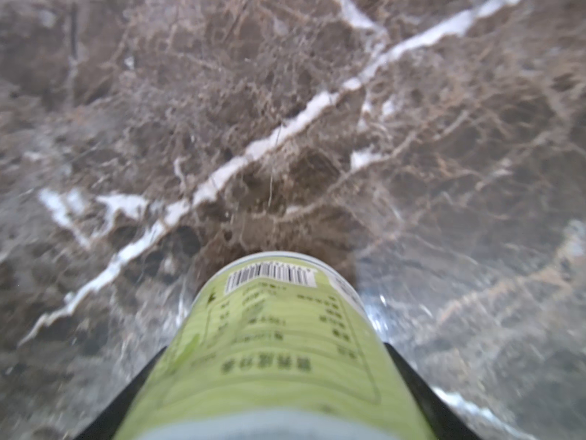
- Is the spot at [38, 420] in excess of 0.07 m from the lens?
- yes
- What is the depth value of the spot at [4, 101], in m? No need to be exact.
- 0.09 m
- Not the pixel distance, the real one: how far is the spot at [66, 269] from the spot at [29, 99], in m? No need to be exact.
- 0.06 m
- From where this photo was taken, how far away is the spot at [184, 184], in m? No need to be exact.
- 0.10 m
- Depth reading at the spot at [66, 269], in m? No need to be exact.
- 0.10 m
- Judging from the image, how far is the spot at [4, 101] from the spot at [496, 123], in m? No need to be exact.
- 0.19 m
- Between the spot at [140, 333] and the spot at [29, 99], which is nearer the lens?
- the spot at [29, 99]
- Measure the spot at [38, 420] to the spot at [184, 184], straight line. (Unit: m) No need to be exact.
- 0.14 m
